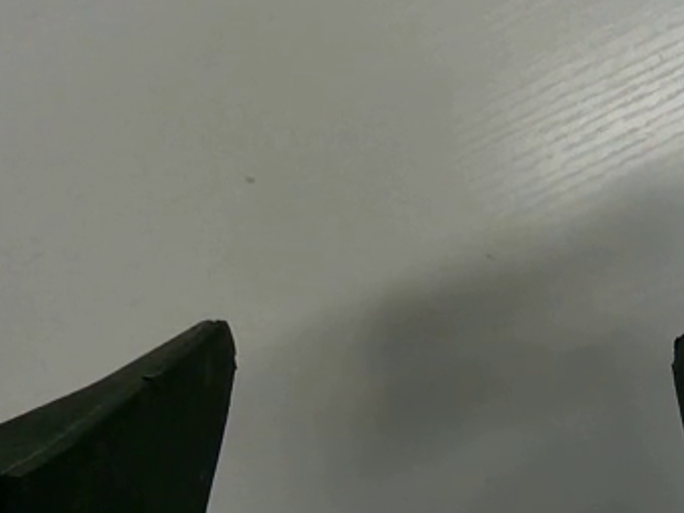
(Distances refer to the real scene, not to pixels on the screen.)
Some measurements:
point (414,117) → point (241,125) length: 5 cm
point (257,95) camera depth: 24 cm
viewer distance to point (315,143): 23 cm
point (211,11) to point (315,143) dist: 5 cm
depth to point (480,155): 22 cm
